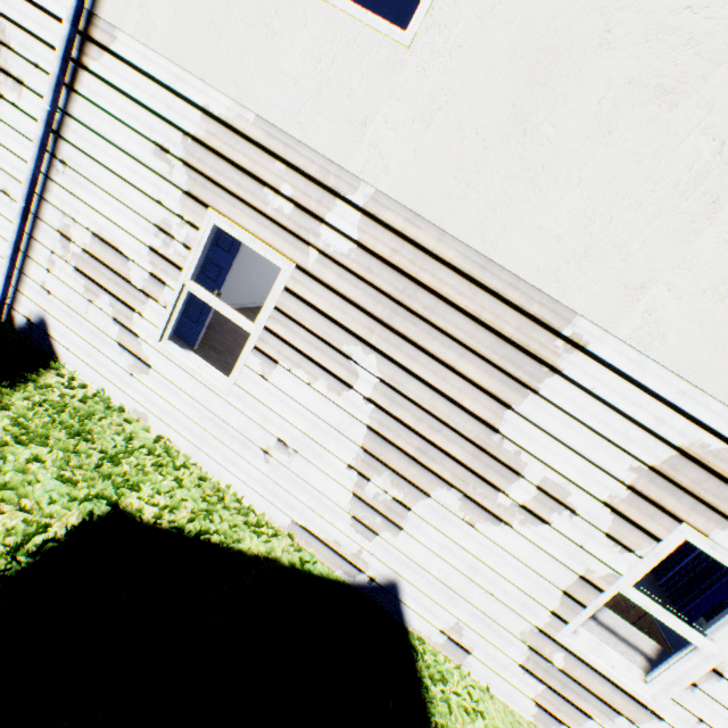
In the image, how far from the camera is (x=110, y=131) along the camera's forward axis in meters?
3.63

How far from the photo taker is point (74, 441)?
140 inches

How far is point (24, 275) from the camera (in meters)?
4.26

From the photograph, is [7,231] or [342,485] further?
[7,231]

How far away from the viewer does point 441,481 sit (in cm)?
346

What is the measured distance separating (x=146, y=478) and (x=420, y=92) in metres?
4.22

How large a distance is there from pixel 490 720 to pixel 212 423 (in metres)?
4.04

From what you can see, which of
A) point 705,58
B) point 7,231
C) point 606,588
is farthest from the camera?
point 7,231

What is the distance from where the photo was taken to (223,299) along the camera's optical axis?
27.2 ft

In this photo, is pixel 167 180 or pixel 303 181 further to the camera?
pixel 167 180

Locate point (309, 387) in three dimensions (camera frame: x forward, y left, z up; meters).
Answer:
(3.62, 0.54, -0.23)

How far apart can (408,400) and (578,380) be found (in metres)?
1.42

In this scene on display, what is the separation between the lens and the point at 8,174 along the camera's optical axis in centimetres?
404

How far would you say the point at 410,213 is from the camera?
3076 mm

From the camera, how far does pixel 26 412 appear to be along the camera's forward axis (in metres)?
3.46

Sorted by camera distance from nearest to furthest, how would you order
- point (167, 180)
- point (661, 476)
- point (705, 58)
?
1. point (705, 58)
2. point (661, 476)
3. point (167, 180)

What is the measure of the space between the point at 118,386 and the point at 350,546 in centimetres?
320

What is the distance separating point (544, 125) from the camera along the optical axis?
2725 mm

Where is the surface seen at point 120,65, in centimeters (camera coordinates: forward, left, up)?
(347, 233, 285)

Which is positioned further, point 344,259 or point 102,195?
point 102,195

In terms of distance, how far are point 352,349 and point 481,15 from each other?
2738 millimetres

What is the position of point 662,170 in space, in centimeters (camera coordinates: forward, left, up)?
(260, -213, 139)

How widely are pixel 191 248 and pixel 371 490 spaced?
3.03 meters
